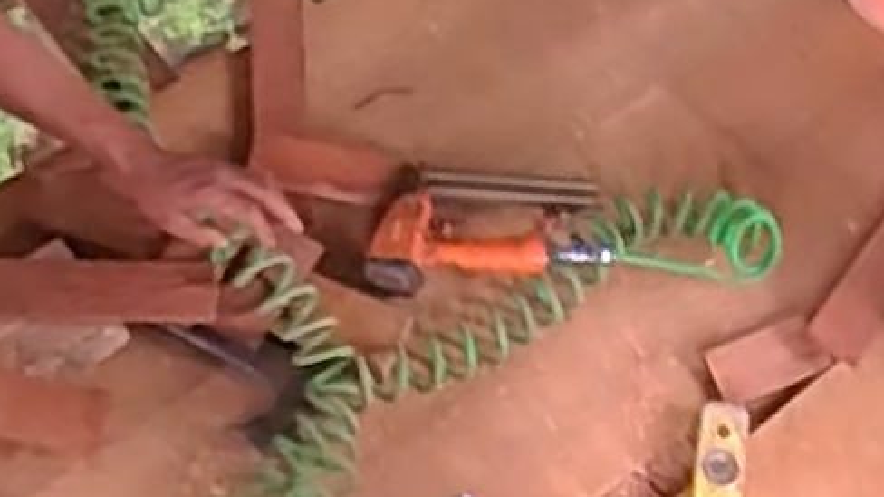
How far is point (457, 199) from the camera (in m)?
1.535
